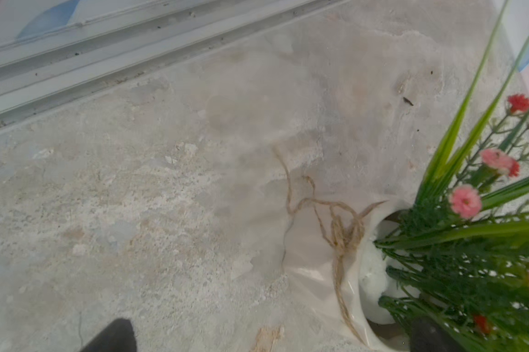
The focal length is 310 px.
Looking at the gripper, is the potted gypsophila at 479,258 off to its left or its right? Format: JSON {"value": "right"}
